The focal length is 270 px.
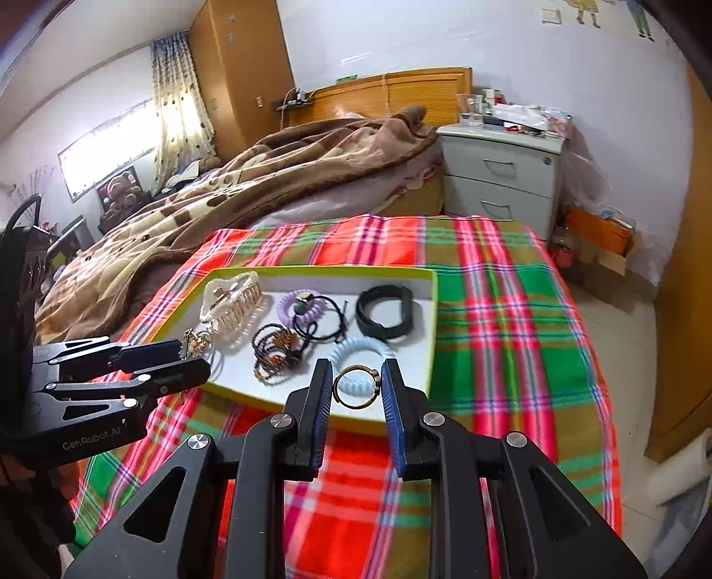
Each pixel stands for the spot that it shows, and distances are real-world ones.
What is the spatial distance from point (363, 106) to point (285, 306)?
4.927 feet

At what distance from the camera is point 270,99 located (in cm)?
161.0

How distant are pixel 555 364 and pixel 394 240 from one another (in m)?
0.243

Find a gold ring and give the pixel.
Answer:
(356, 387)

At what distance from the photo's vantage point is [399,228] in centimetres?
36.7

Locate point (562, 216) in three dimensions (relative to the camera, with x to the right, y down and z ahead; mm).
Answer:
(771, -305, 762)

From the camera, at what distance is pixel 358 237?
361 mm

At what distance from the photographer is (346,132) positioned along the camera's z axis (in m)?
1.039

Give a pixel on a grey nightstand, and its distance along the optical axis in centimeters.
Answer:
(503, 174), 67.7 centimeters

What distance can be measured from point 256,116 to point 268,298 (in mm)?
1997

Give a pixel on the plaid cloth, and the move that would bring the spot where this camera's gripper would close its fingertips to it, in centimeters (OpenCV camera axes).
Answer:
(498, 320), offset (13.0, -1.8, 9.6)

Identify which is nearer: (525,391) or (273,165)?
(525,391)

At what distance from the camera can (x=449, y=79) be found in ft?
2.856

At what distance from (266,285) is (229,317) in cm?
7.3

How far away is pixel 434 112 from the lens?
1.020 meters

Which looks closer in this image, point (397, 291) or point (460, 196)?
point (397, 291)

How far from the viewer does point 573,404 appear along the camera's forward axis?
0.488ft

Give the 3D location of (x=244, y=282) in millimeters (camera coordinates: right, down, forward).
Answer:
(-129, -20, 305)

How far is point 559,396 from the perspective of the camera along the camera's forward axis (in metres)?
0.158

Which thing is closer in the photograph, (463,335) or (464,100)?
(463,335)
